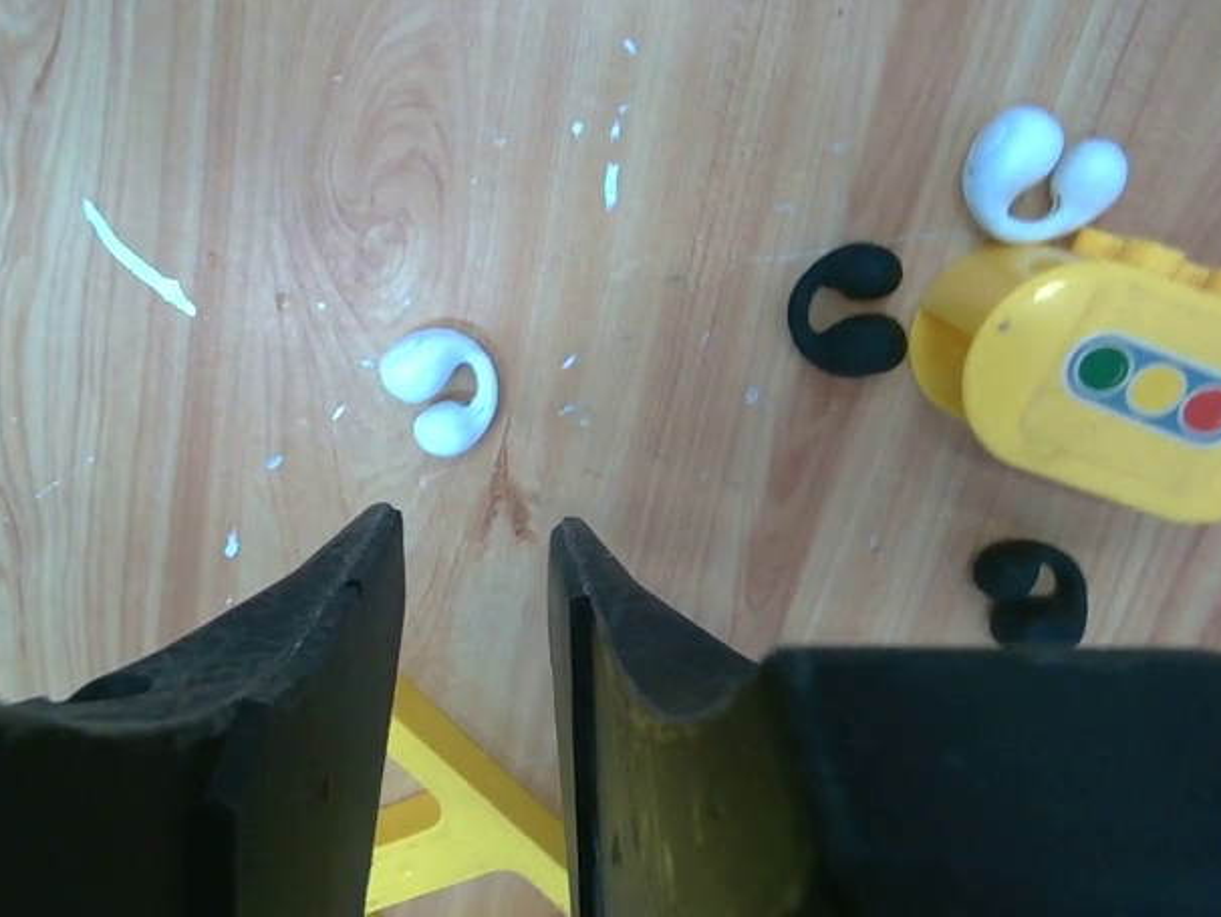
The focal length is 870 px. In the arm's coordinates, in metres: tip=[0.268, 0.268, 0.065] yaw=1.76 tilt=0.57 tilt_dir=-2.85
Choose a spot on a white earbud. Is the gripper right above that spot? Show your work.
White earbud: pixel (420, 361)
Spot straight below the gripper: (498, 440)
Offset right in the picture: about -0.016 m
Offset up in the picture: about 0.020 m
Picture right, in the arm's axes = (cos(yaw), sin(yaw)) = (cos(1.76), sin(1.76)) = (-0.188, 0.982)
Picture up, in the arm's axes = (-sin(yaw), cos(yaw)) = (-0.982, -0.188)
Move = offset right * picture right + offset up * picture up = -0.016 * (-0.188, 0.982) + 0.020 * (-0.982, -0.188) = (-0.017, -0.019) m
New position = tip + move = (0.268, 0.268) + (-0.017, -0.019) = (0.251, 0.249) m
Distance to move = sqrt((-0.017)^2 + (-0.019)^2) = 0.025 m
Lined up (within 0.02 m)? 0.025 >= 0.02, so no
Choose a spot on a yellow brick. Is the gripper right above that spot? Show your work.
Yellow brick: pixel (1155, 394)
Spot straight below the gripper: (498, 440)
Offset right in the picture: about 0.116 m
Offset up in the picture: about 0.023 m
Picture right, in the arm's axes = (cos(yaw), sin(yaw)) = (cos(1.76), sin(1.76)) = (-0.188, 0.982)
Picture up, in the arm's axes = (-sin(yaw), cos(yaw)) = (-0.982, -0.188)
Move = offset right * picture right + offset up * picture up = 0.116 * (-0.188, 0.982) + 0.023 * (-0.982, -0.188) = (-0.044, 0.110) m
New position = tip + move = (0.268, 0.268) + (-0.044, 0.110) = (0.224, 0.378) m
Distance to move = sqrt((-0.044)^2 + 0.110^2) = 0.118 m
Lined up (within 0.02 m)? 0.118 >= 0.02, so no
